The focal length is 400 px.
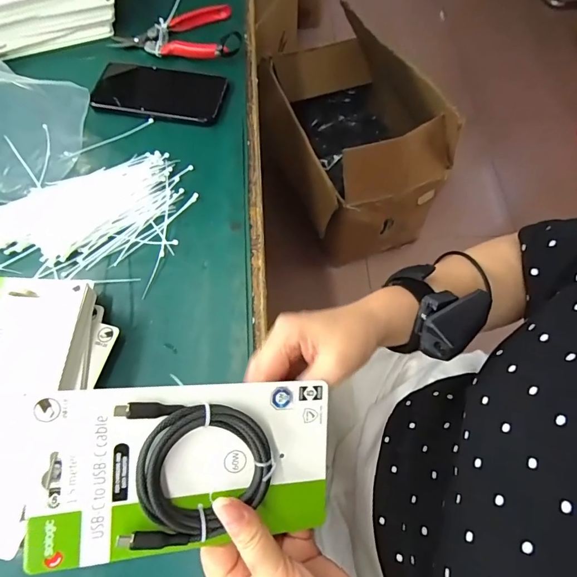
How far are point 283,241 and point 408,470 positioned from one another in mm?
900

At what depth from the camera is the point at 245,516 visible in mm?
237

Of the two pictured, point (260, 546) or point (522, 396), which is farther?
point (522, 396)

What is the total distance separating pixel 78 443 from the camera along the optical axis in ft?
0.759

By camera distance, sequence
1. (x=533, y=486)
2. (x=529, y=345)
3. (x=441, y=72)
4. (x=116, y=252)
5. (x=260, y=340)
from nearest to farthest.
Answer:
(x=533, y=486) → (x=529, y=345) → (x=260, y=340) → (x=116, y=252) → (x=441, y=72)

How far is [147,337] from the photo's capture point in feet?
1.212

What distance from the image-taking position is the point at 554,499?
8.37 inches

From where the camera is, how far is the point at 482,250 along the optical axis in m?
0.384

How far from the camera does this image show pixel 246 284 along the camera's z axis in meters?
0.384

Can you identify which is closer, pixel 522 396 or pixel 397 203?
pixel 522 396

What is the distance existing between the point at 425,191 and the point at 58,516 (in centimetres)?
99.4

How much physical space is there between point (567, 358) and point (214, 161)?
14.53 inches

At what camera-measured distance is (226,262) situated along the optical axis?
0.392 metres

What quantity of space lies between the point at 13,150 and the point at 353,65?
1053mm

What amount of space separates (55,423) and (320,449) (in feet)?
0.542

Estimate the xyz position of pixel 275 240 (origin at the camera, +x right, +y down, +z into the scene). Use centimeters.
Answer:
(-3.8, -14.3, 120.1)

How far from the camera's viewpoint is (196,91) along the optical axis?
482mm

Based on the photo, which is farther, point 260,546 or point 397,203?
point 397,203

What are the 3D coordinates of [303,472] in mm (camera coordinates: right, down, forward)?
(10, 125, 272)

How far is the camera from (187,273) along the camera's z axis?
1.273ft

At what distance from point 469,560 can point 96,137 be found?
0.526 meters

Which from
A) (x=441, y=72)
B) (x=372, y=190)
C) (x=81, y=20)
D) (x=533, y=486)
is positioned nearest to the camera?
(x=533, y=486)

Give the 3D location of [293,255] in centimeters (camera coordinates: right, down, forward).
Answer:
(1.4, -10.0, 122.1)
